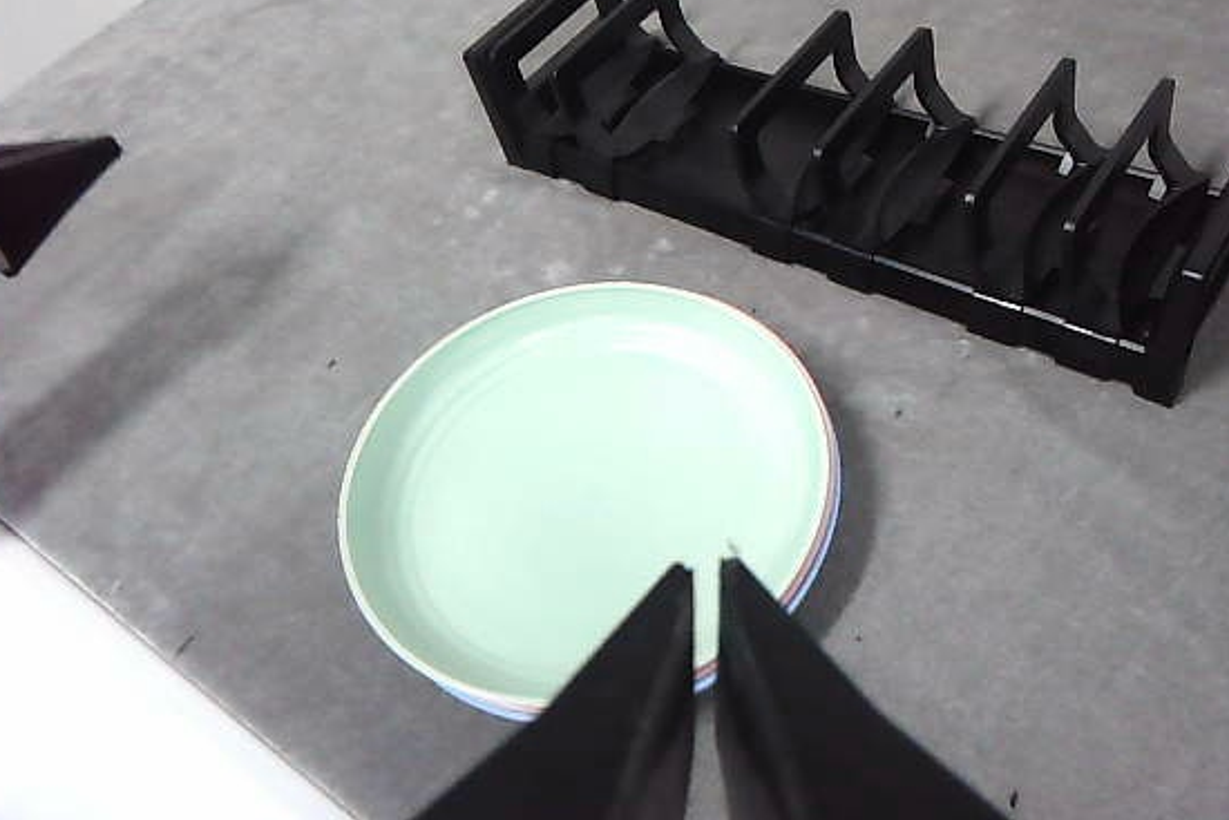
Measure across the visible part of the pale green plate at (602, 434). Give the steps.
Physical size ~ 20.6 cm
Opposite edges: (341, 541), (835, 447)
Size in the image = sqrt((835 - 341)**2 + (541 - 447)**2) = 503 px
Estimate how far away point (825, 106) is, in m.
0.558
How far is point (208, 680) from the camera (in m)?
0.431
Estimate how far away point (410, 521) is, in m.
0.436
